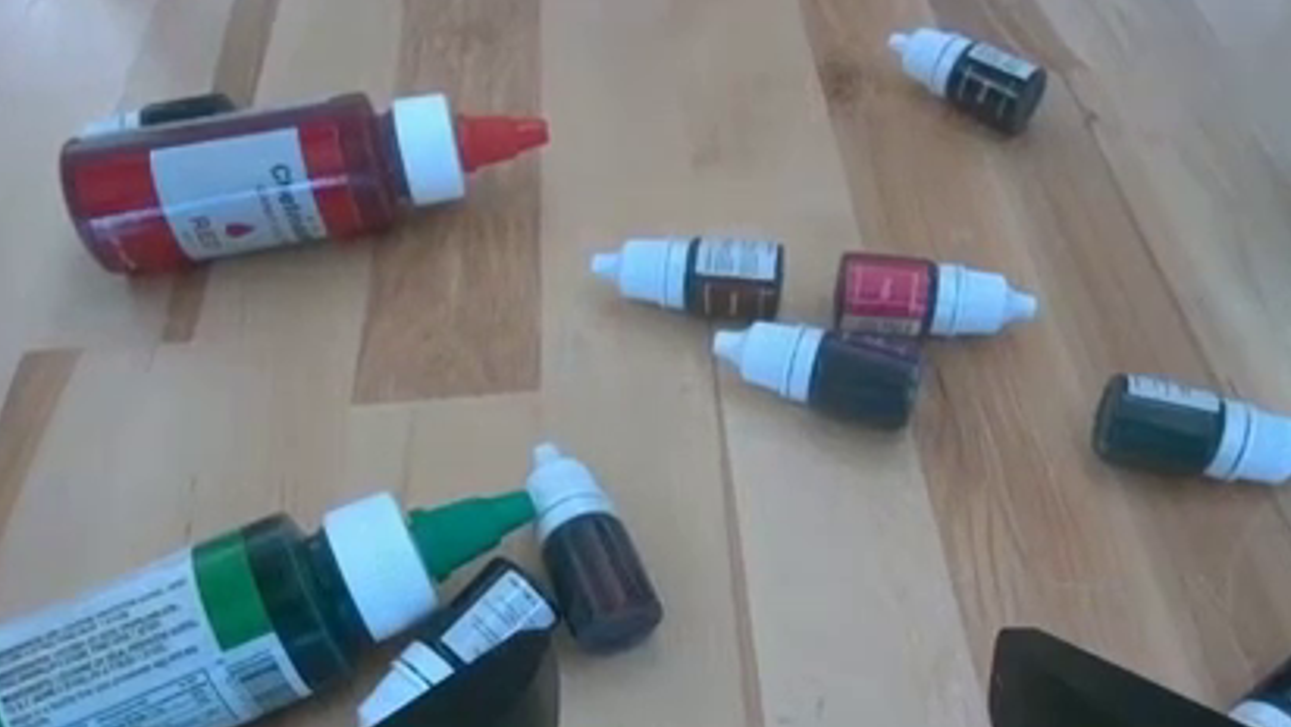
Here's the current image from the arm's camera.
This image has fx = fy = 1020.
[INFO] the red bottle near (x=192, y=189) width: 3.3 cm.
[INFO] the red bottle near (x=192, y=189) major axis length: 11.5 cm.
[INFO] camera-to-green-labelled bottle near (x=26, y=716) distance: 17.2 cm.
